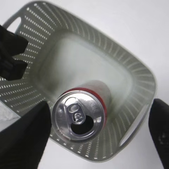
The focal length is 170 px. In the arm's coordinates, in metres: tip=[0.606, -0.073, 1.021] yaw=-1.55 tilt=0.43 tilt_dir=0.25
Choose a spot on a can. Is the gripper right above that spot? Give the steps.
Can: pixel (80, 116)
Where the gripper would land: (104, 103)
Offset right in the picture ≈ -0.022 m
Offset up in the picture ≈ -0.012 m
Picture right, in the arm's axes = (cos(yaw), sin(yaw)) = (cos(-1.55), sin(-1.55)) = (0.021, -1.000)
Picture up, in the arm's axes = (-sin(yaw), cos(yaw)) = (1.000, 0.021)
Move = offset right × picture right + offset up × picture up = -0.022 × (0.021, -1.000) + (-0.012) × (1.000, 0.021) = (-0.012, 0.022) m
Goal = tip + move = (0.606, -0.073) + (-0.012, 0.022) = (0.594, -0.051) m
Distance to move = √((-0.012)² + 0.022²) = 0.025 m
Lined up (within 0.02 m)? 0.025 ≥ 0.02, so no
